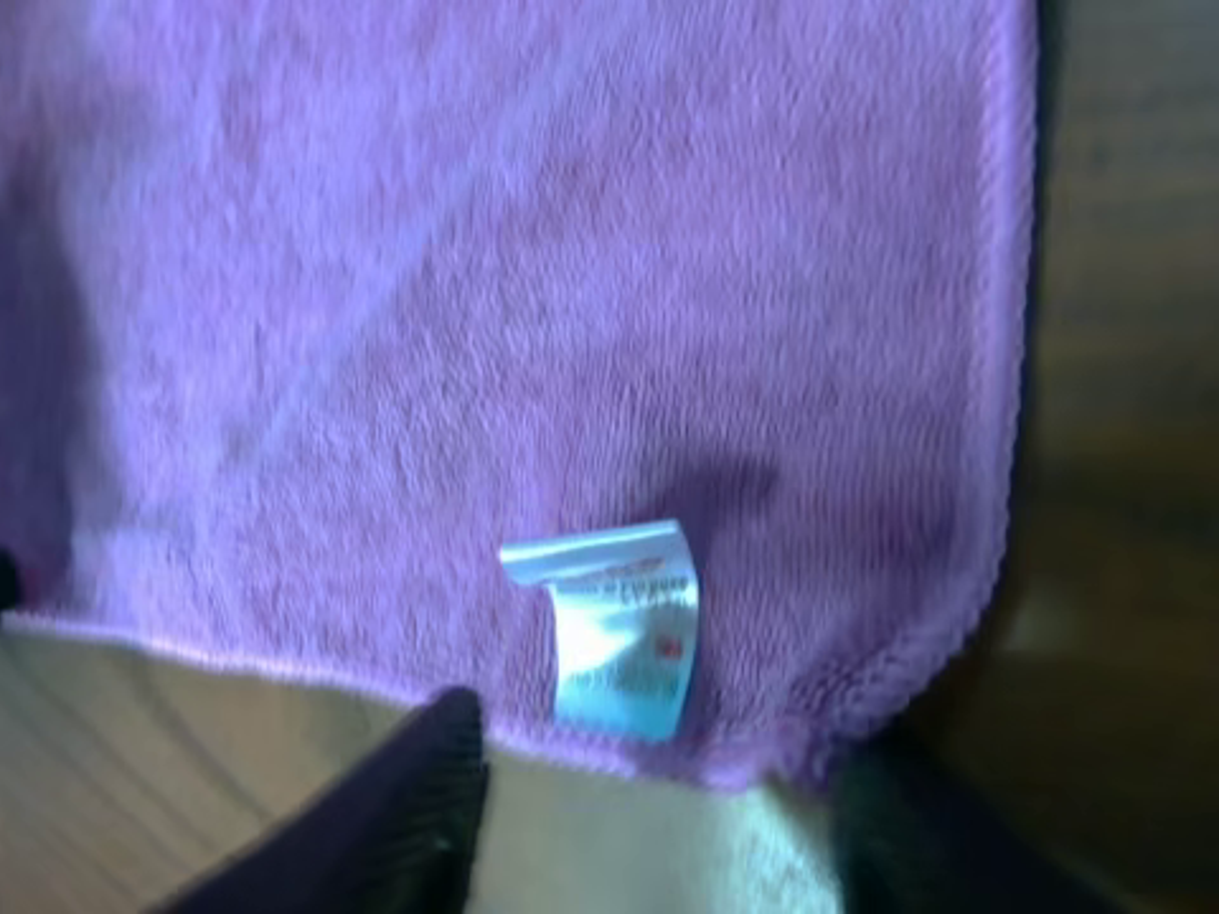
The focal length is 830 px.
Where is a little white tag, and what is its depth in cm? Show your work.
Position in the image: (618, 575)
Opposite edges: (594, 534), (623, 732)
Span in the image = √((623 − 594)² + (732 − 534)²) = 200 px
Actual span ≈ 2.7 cm
Distance from the camera = focal length × actual span / span in the image = 830 × 2.7 / 200 = 11.2 cm
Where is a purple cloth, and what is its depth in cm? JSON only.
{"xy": [420, 280], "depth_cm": 12.8}
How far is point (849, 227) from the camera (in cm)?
9.2
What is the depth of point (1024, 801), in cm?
8.7
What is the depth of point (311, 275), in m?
0.150
